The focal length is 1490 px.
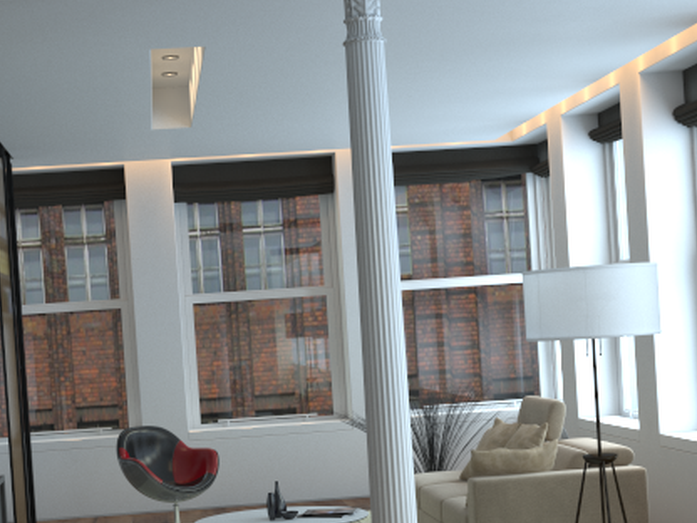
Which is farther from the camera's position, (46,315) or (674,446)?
(46,315)

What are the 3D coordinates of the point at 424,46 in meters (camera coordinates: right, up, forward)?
(0.41, 1.17, 8.26)

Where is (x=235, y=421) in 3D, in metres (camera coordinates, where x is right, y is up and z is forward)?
(-1.00, -1.41, 13.05)

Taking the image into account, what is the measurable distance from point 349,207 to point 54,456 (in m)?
3.33

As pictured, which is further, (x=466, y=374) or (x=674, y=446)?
(x=466, y=374)

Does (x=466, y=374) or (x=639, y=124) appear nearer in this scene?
(x=639, y=124)

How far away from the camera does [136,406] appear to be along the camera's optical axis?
509 inches

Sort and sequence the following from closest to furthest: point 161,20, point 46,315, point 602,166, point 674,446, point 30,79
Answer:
1. point 161,20
2. point 30,79
3. point 674,446
4. point 602,166
5. point 46,315

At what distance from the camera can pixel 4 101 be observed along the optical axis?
900 centimetres

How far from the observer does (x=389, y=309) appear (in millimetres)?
5772

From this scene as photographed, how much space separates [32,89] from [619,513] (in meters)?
4.17

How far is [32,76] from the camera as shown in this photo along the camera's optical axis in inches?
324

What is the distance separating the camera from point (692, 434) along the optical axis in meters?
9.46

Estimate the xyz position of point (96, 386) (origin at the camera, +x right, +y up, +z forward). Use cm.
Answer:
(-221, -109, 1291)

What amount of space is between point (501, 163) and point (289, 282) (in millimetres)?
2150

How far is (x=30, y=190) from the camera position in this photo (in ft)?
42.0

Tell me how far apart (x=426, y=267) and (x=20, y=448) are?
13.6ft

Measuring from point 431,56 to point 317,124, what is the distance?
2618 mm

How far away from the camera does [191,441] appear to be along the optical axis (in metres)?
12.7

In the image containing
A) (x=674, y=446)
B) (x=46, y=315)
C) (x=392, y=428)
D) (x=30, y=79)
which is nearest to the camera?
(x=392, y=428)

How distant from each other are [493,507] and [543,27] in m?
2.64

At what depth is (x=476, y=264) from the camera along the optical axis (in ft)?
44.1

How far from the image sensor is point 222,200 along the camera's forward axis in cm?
1304
